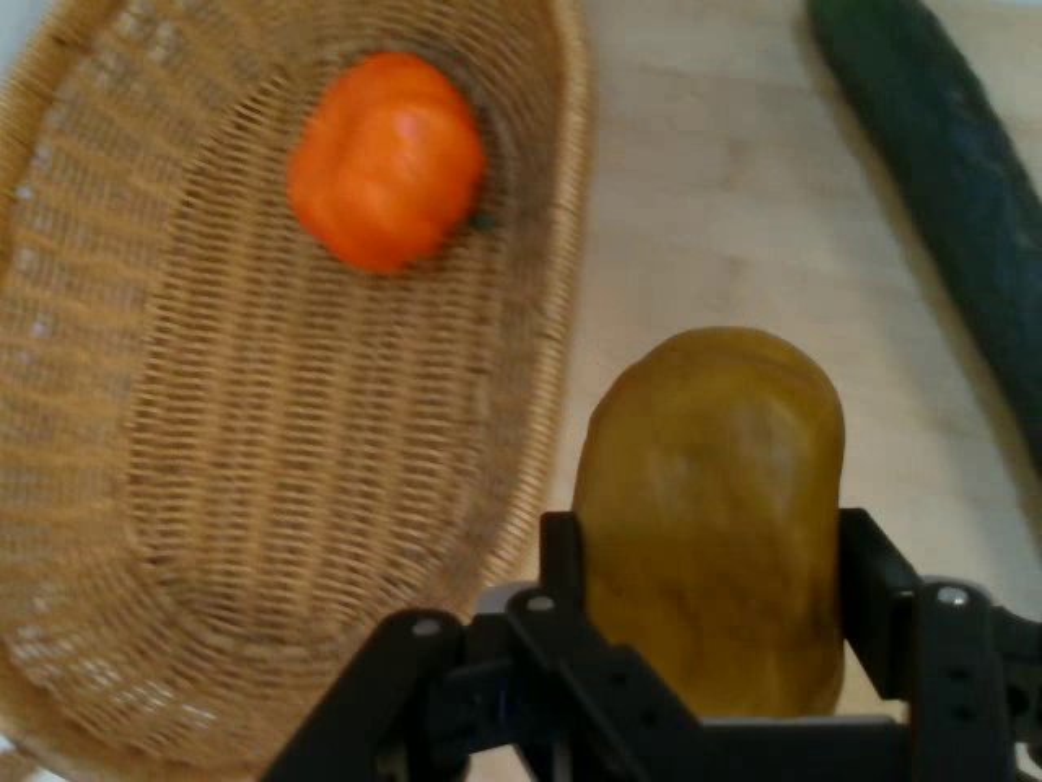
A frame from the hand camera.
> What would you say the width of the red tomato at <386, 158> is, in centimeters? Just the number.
7.1
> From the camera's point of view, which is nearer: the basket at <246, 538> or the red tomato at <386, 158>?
red tomato
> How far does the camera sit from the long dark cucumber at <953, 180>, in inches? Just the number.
13.2
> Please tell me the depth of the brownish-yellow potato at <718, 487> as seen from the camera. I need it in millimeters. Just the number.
165
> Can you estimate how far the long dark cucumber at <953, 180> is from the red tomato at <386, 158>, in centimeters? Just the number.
19.5
